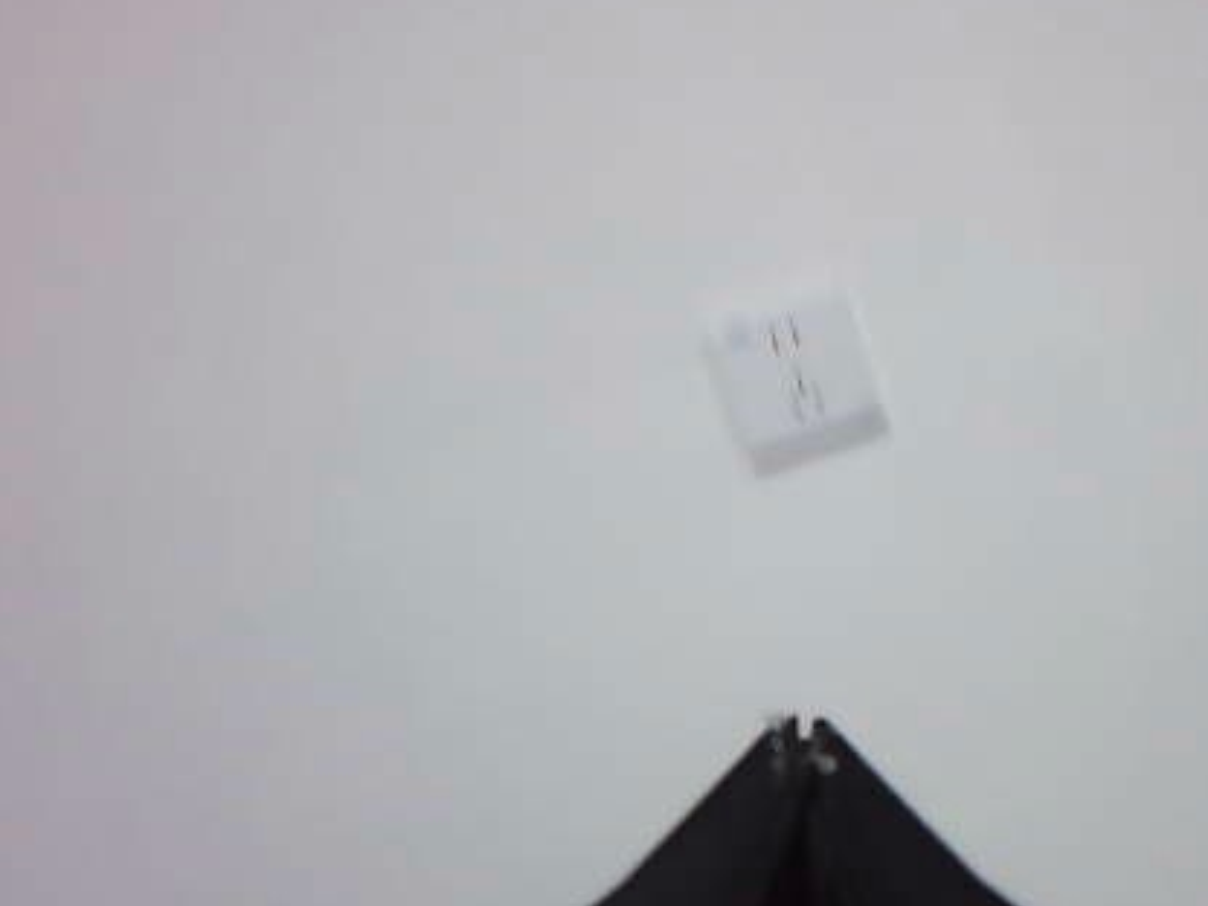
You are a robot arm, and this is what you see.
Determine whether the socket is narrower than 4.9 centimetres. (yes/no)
no
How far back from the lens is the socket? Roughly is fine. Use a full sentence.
Along the camera's viewing axis, the socket is 74 centimetres out.
